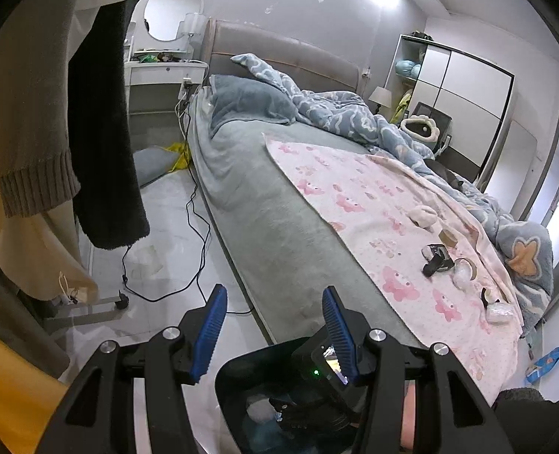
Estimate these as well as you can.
How far away from the viewer does pixel (86, 301) sit (centimeters)? Number only.
Answer: 28.7
Depth estimate for pixel (116, 217), please. Give it in centimeters. Number only.
Answer: 38.0
Out of pixel (406, 305) and pixel (378, 251), which is closer in?
Answer: pixel (406, 305)
